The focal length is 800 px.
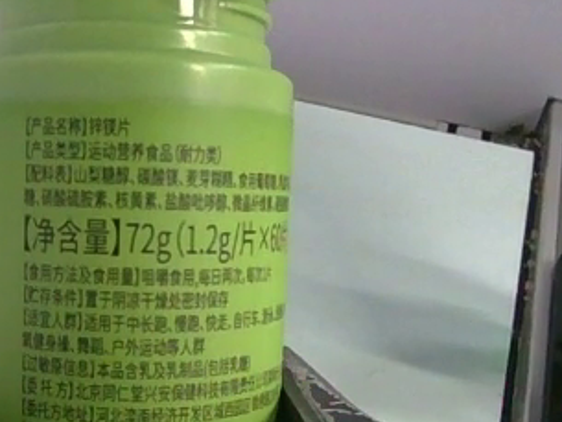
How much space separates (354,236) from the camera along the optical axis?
61.5 centimetres

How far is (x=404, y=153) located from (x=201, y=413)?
0.616m

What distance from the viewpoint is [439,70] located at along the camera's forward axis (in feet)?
2.594

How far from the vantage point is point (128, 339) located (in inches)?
3.80

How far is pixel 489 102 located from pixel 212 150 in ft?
2.400

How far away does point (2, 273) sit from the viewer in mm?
99

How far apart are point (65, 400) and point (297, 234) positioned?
0.515m

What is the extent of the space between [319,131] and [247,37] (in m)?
0.607

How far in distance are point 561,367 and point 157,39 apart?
466mm

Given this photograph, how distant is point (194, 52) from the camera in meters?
0.101

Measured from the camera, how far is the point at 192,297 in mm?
100

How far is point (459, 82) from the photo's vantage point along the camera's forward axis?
0.794 metres

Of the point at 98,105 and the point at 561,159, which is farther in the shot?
the point at 561,159

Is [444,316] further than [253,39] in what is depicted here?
Yes

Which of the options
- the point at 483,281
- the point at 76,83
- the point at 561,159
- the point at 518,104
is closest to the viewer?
the point at 76,83

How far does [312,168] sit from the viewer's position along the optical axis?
672 mm

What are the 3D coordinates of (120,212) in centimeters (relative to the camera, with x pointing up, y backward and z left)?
(0.0, -9.7, 2.0)

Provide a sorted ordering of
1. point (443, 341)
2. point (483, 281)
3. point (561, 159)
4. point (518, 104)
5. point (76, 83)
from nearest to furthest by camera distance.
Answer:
point (76, 83)
point (443, 341)
point (483, 281)
point (561, 159)
point (518, 104)

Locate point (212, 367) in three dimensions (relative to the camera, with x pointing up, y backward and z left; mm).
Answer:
(-20, -101, 9)

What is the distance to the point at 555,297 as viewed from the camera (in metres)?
0.566

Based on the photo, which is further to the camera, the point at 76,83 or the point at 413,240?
the point at 413,240

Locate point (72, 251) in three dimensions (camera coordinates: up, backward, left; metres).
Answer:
(-0.005, -0.097, 0.026)
